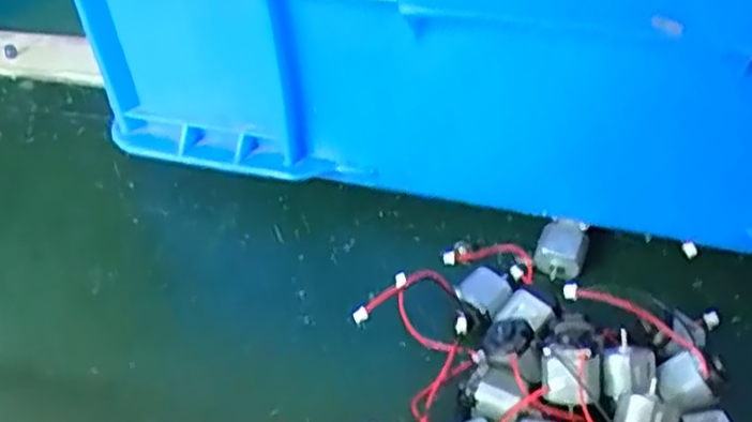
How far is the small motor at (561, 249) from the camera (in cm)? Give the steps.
Edges: (562, 219), (562, 280)
Real size: about 2.5 cm
Size in the image = 280 - 219 = 61 px
Focal length: about 790 px
Depth = focal length * real size / size in the image = 790 * 2.5 / 61 = 32.4 cm
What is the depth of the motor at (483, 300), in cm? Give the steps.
Edges: (454, 327), (507, 276)
Real size: about 2.9 cm
Size in the image = sqrt((507 - 454)^2 + (327 - 276)^2) = 74 px
Depth = focal length * real size / size in the image = 790 * 2.9 / 74 = 31.0 cm
